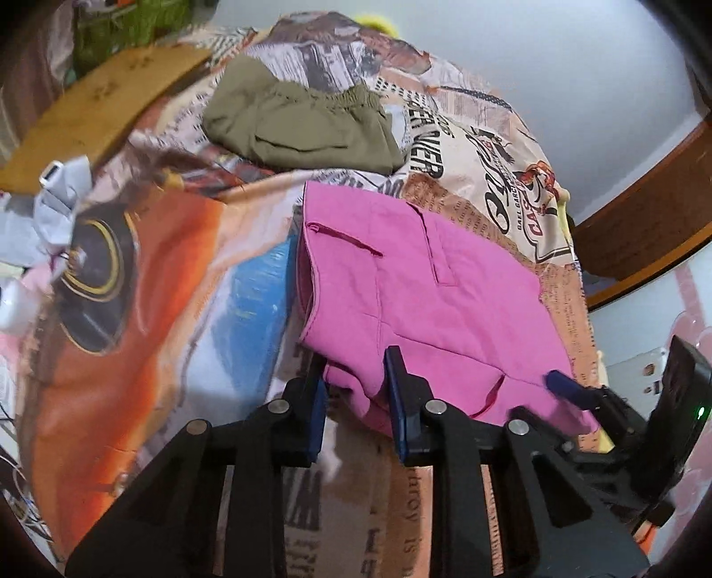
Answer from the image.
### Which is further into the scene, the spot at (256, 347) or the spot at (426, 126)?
the spot at (426, 126)

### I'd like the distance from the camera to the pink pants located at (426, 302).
15.7 centimeters

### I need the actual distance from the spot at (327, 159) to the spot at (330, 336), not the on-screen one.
25.3 centimeters

